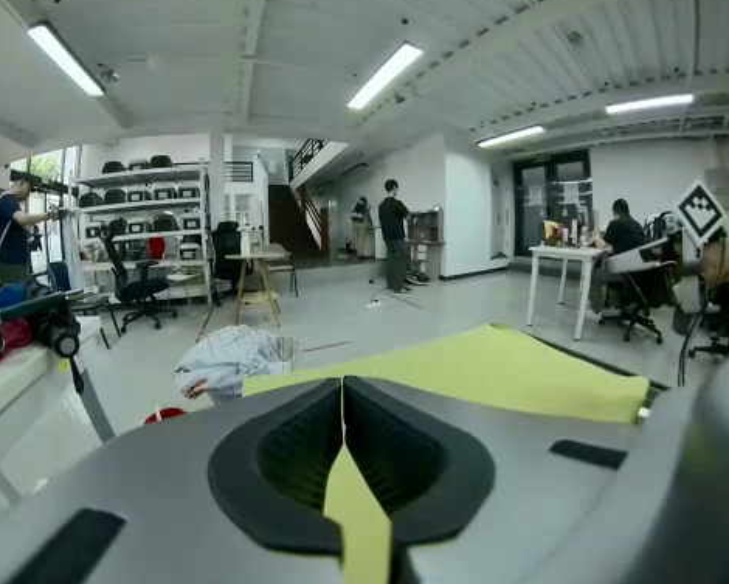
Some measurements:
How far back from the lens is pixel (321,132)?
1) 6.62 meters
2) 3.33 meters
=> 2) 3.33 meters
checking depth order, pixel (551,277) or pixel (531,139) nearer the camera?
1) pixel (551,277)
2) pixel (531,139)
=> 2) pixel (531,139)
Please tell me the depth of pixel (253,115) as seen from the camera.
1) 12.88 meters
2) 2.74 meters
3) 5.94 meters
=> 2) 2.74 meters
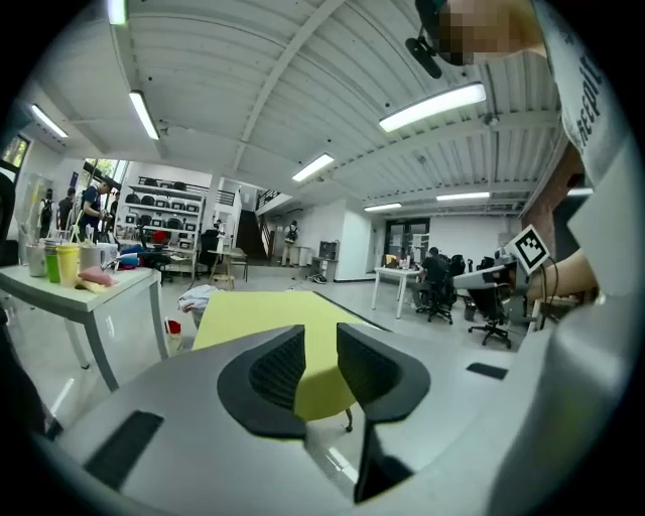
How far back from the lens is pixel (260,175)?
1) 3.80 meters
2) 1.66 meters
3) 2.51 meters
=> 1) 3.80 meters
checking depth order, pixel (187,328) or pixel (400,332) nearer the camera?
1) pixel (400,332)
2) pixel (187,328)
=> 2) pixel (187,328)
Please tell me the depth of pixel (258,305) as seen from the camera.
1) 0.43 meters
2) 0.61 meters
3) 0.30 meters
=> 2) 0.61 meters
